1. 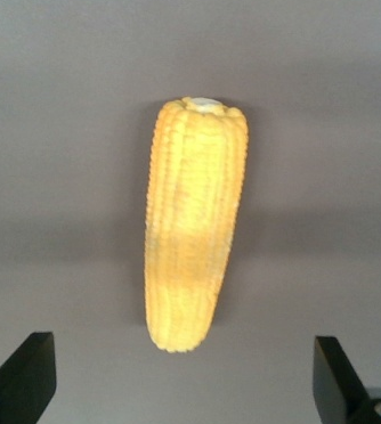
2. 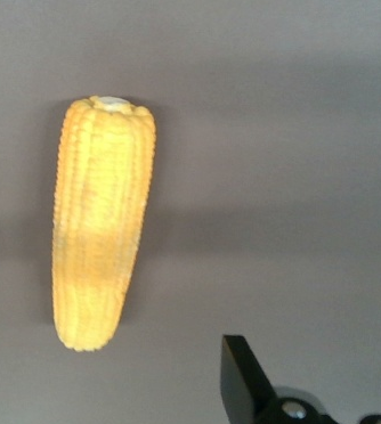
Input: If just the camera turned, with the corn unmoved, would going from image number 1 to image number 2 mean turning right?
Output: yes
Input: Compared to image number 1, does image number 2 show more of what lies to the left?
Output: no
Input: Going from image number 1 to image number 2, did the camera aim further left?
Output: no
